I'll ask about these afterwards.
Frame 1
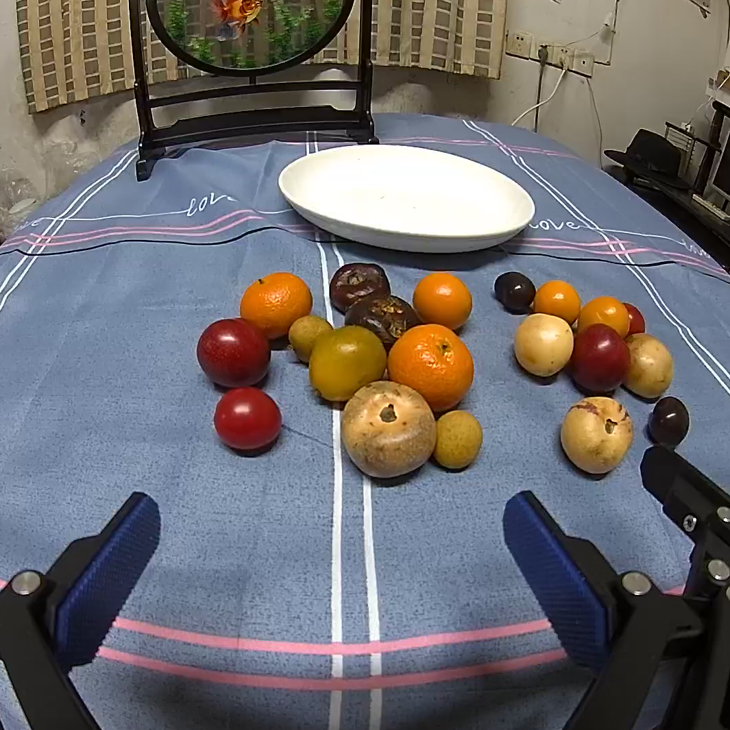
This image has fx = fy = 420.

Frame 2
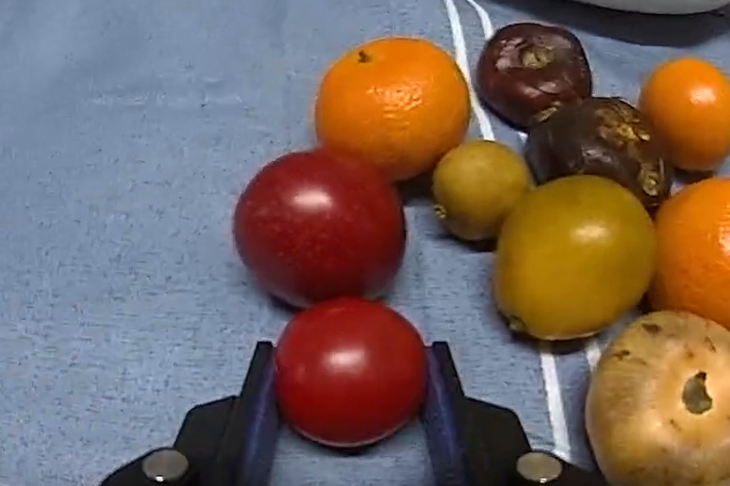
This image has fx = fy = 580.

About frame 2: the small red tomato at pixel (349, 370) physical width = 3 cm
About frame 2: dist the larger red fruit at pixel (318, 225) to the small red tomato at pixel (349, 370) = 3 cm
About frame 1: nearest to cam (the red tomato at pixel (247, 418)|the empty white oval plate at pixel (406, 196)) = the red tomato
